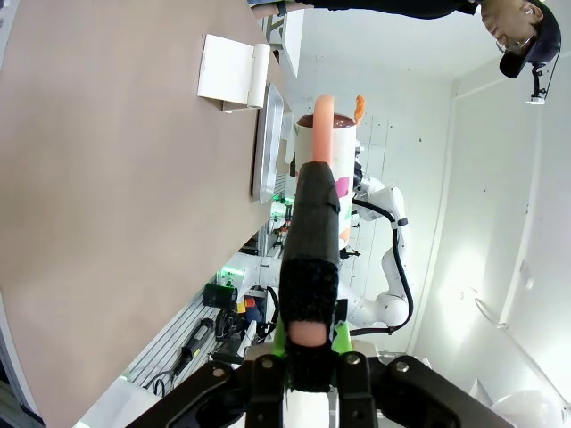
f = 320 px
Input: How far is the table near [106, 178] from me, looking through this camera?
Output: 272 millimeters
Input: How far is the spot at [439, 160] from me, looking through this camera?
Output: 3679 millimeters
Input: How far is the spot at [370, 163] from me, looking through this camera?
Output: 3886 millimeters
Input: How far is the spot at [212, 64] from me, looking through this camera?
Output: 445 millimeters
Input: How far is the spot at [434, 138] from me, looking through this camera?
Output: 3655 millimeters
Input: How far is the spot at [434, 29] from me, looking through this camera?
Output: 2498 millimeters
